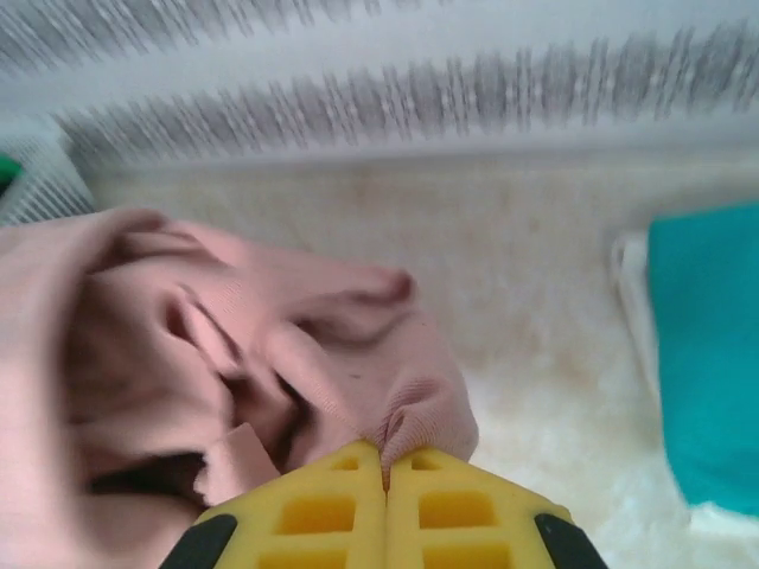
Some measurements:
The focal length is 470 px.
1. In which direction and by how much should the end effector translate sideways to align with the teal t-shirt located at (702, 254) (centimeters)?
right: 21.7 cm
2. How far is it, along the gripper's heading, from the fingertips to the teal t-shirt (centimeters)?
22.0 cm
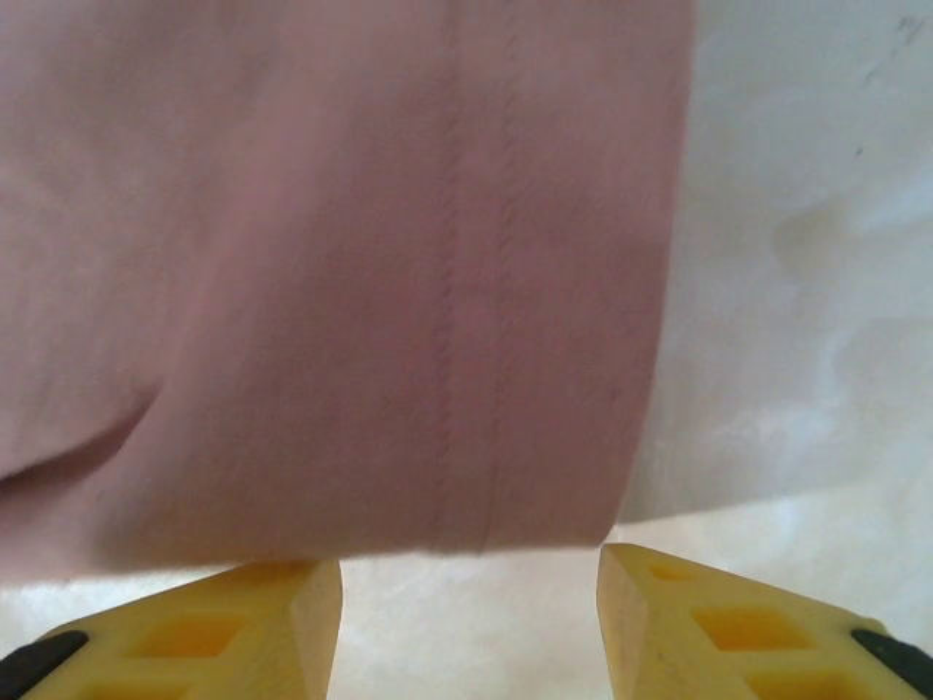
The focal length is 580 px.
3. In which direction and by how much should the end effector translate sideways to align with the pink fabric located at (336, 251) (centimeters)?
left: 1.7 cm
4. How far is it, along the gripper's heading, from the fingertips to the white sheet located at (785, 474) (centimeters)?
1.6 cm
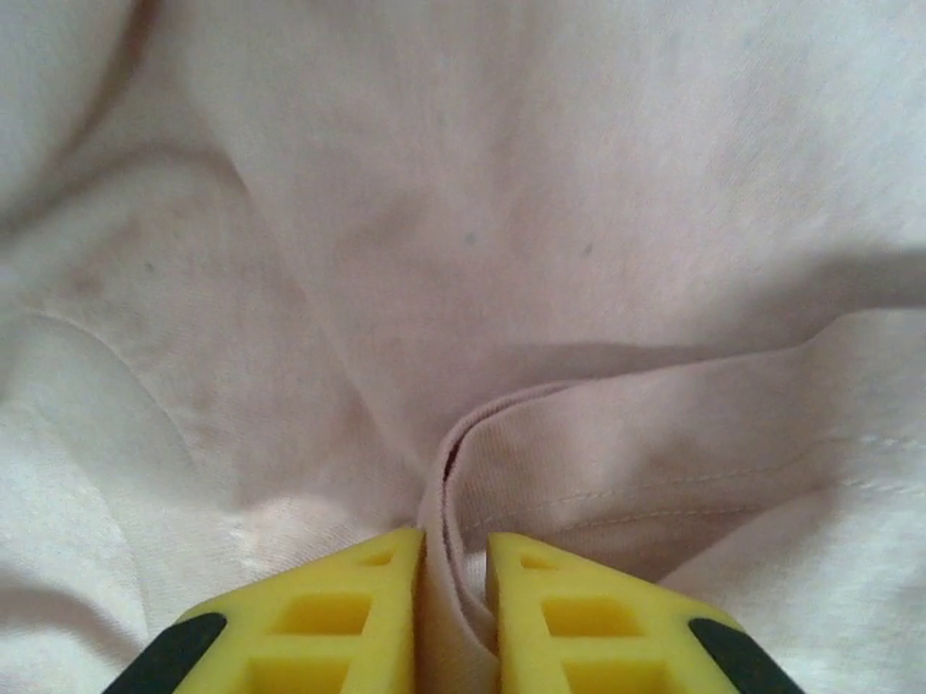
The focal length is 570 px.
5. In which direction and by how much should the end effector translate sideways to align with the pink cloth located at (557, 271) (centimeters)?
right: 1.7 cm
6. How far is it, along the gripper's heading, from the fingertips to the pink cloth (centimeters)?
2.3 cm
